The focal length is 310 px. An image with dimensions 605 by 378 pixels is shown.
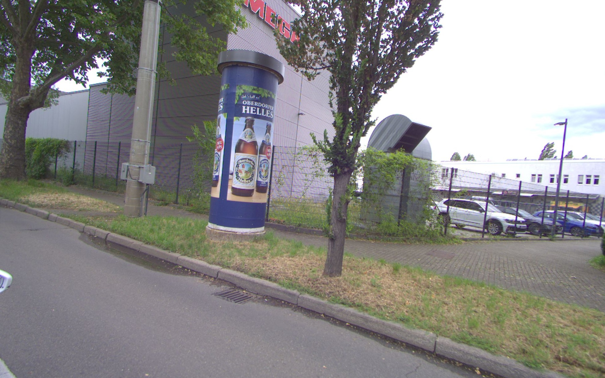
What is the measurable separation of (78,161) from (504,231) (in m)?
23.5

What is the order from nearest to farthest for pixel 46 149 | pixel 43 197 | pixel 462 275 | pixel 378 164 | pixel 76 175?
1. pixel 462 275
2. pixel 378 164
3. pixel 43 197
4. pixel 76 175
5. pixel 46 149

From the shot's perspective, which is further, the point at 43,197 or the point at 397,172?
the point at 43,197

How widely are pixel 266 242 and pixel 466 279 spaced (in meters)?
4.41

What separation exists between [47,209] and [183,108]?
31.0 feet

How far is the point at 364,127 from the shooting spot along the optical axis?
485 centimetres

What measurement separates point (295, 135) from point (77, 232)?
15.8 meters

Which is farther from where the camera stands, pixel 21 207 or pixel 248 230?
pixel 21 207

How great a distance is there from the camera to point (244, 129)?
696cm

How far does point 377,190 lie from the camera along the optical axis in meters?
10.0

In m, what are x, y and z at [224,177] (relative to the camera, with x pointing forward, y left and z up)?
(7.04, 1.79, 0.43)

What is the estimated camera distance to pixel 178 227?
7.96m

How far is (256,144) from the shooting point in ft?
23.2

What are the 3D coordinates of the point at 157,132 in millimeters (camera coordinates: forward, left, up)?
(18948, 8899, 3807)

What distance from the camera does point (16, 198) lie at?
1107 centimetres

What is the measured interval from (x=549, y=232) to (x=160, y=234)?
17.8 m

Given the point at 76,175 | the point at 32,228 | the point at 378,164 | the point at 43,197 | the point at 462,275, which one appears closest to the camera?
the point at 462,275

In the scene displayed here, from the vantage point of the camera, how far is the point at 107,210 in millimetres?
10777

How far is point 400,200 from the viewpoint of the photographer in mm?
10415

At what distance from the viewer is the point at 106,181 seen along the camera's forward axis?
731 inches

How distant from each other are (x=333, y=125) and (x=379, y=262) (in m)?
3.10

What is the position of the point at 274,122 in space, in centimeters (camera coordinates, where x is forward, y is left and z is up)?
(765, 73, 178)

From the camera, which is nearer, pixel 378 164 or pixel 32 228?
pixel 32 228
